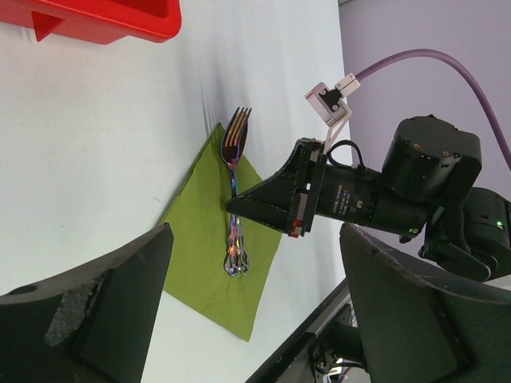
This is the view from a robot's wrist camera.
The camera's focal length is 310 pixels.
the green napkin near x=227, y=299 lateral side:
Left.
axial distance tip to the green napkin near x=227, y=299:
2.4in.
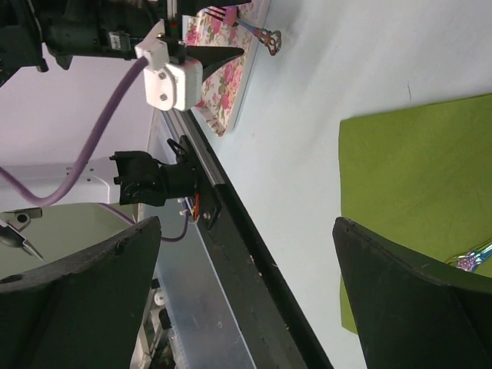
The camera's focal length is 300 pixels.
the green napkin near x=416, y=164 lateral side:
Right.
axial distance tip to the green napkin near x=416, y=164:
2.9in.
